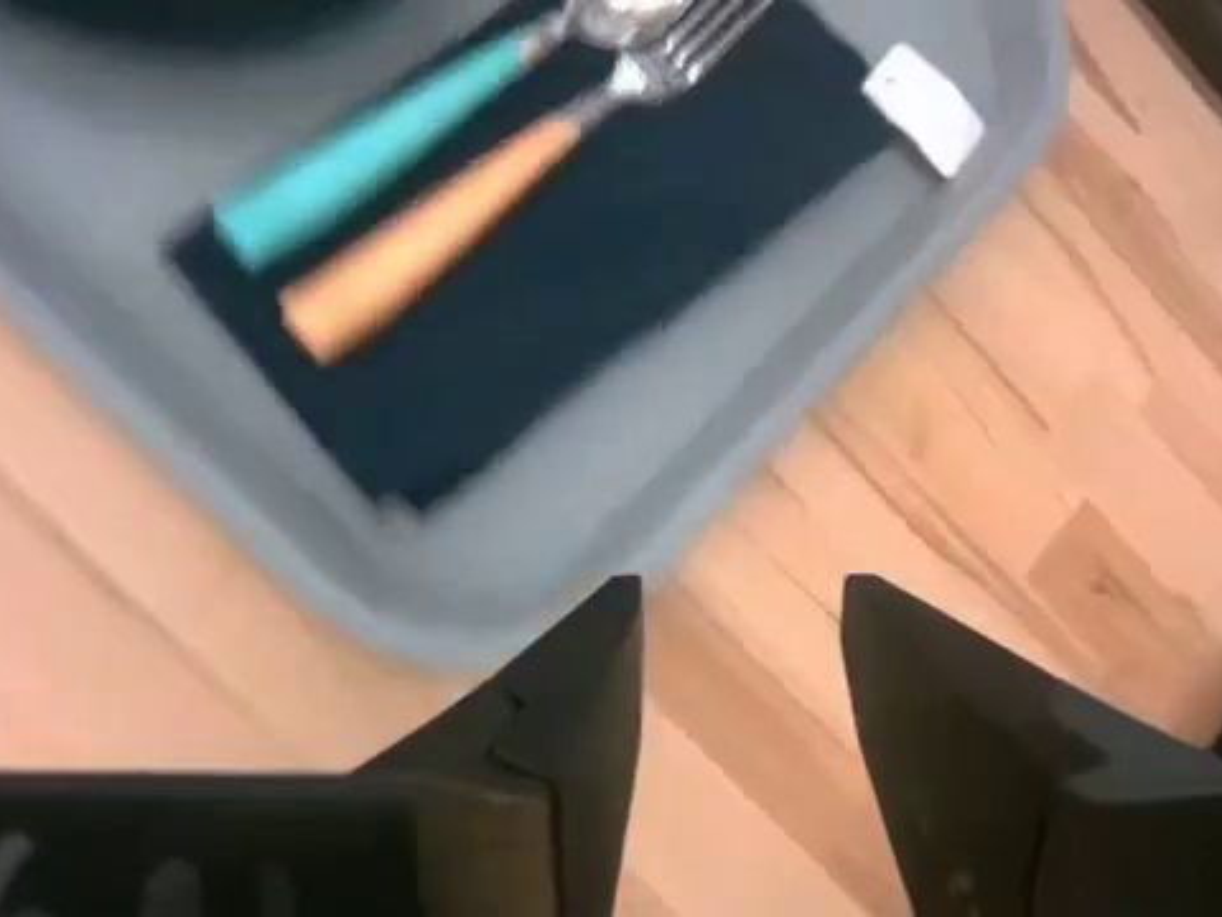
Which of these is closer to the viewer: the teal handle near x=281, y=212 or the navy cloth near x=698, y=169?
the teal handle

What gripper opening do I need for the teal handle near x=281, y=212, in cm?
2.0 cm

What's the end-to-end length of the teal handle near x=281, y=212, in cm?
11.5 cm

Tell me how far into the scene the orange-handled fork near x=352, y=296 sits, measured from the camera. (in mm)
252 mm

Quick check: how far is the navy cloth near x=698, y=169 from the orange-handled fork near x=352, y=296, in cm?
12.5 cm

